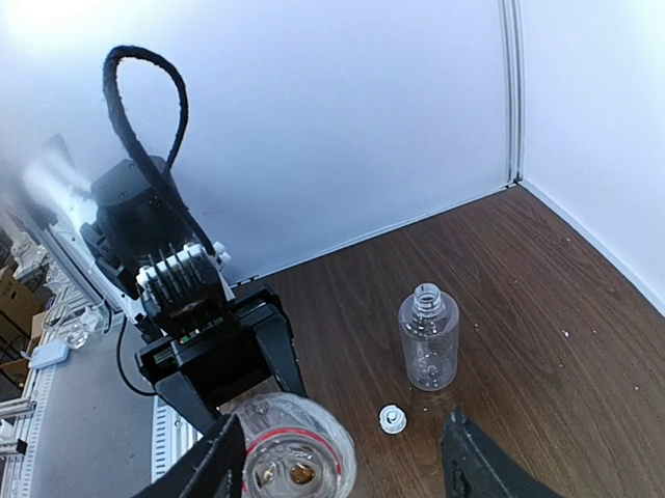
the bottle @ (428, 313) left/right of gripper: Right
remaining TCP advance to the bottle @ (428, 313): 9.1 in
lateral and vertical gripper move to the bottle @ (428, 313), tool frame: Right 3.6 in; down 4.6 in
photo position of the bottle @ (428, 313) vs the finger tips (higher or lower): Higher
